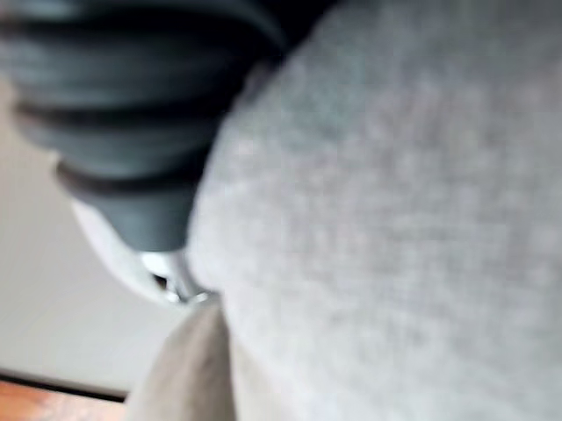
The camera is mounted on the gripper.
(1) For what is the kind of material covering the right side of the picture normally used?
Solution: Clothing or upholstery.
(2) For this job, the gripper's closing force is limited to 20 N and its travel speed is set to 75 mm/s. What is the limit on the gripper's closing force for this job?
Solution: 20 N.
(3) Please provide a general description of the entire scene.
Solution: The view is a blurred close-up dominated by a light grey surface with a woven, fabric-like texture on the right. A dark grey ribbed object is at the upper left, with a small shiny piece below its tip and a beige, fabric-like form at the bottom. A pale, plain surface lies behind them, and a patch of orange-brown is visible in the lower left corner.
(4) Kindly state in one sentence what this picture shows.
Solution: The picture shows a blurred close-up of light grey, fabric-like material beside a dark, ribbed object.
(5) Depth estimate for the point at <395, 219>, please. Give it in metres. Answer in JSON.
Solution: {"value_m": 0.057}
